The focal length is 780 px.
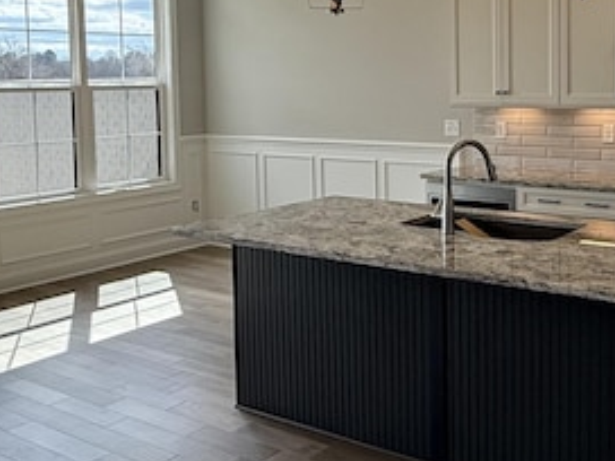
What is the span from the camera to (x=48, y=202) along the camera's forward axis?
641 cm

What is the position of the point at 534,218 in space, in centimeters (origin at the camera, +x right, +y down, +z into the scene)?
(95, -5, 317)

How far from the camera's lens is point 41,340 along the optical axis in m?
5.08

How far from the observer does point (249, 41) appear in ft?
22.7

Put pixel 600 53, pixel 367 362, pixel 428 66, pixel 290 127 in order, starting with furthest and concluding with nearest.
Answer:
pixel 290 127 → pixel 428 66 → pixel 600 53 → pixel 367 362

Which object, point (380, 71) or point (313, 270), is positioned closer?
point (313, 270)

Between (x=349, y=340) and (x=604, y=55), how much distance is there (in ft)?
7.84

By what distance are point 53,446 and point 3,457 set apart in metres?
0.18

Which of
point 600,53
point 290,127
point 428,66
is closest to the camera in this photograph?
point 600,53

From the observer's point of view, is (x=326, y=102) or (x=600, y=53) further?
(x=326, y=102)

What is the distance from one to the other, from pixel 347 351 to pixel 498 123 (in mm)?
2569

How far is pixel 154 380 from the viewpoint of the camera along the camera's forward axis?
169 inches

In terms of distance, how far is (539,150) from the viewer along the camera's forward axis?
16.6 feet

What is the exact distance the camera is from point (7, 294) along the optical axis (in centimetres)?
617

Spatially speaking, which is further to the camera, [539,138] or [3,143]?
[3,143]

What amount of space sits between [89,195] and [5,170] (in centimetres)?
66

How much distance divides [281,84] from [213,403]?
3478mm

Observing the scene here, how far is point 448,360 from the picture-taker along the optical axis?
2967 mm

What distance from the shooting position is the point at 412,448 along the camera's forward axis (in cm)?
316

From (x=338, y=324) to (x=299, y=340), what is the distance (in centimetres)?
25

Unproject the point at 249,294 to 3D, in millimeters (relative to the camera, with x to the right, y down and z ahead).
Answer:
(-235, 271, 3633)

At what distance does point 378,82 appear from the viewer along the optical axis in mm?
6030

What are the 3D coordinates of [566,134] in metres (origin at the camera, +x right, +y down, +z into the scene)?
(1.71, -0.63, 4.92)
